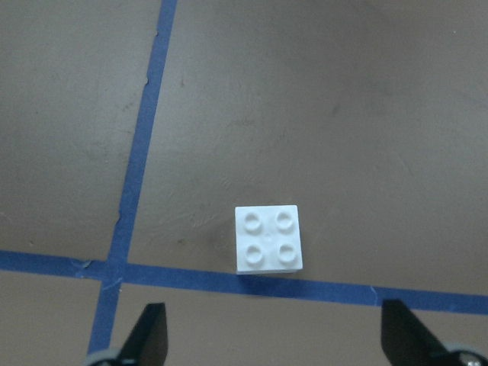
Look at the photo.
### In the real world, how wide is the white block near column 268, row 247?
3.1cm

### What's the camera's distance to the white block near column 268, row 247?
17.2cm

